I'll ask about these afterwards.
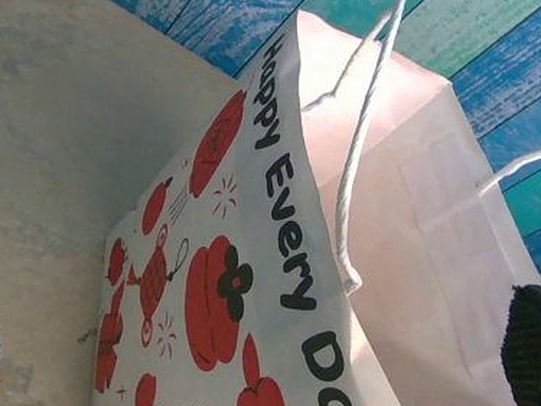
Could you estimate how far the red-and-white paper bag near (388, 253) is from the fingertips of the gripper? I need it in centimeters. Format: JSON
{"answer_cm": 25.6}
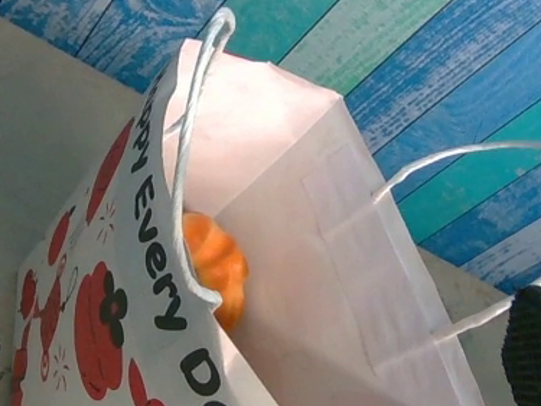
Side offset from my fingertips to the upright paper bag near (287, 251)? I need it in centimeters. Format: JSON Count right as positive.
{"right_cm": 2.4}
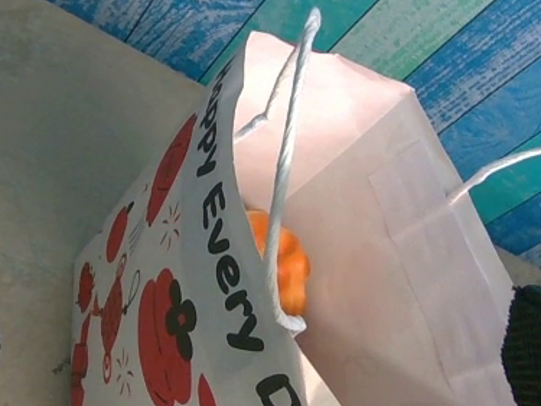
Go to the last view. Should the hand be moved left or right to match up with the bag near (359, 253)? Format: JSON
{"answer": "right"}
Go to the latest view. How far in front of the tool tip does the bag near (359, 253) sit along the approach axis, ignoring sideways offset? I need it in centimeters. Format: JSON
{"answer_cm": 19.4}
